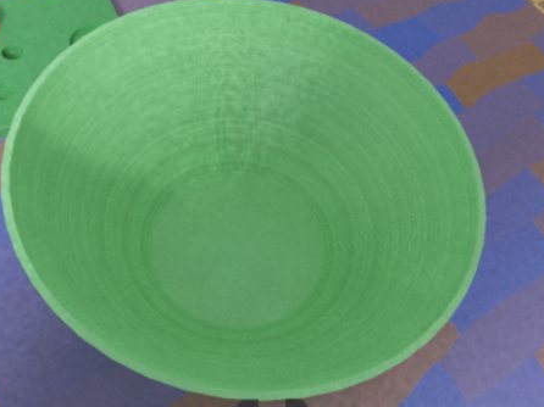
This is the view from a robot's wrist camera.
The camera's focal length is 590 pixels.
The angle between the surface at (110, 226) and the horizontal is 51 degrees.
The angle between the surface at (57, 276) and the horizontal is 64 degrees.
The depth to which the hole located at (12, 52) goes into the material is 0.009 m.
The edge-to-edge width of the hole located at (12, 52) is 0.016 m.
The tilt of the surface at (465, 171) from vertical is 15 degrees.
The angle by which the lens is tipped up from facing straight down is 33 degrees.
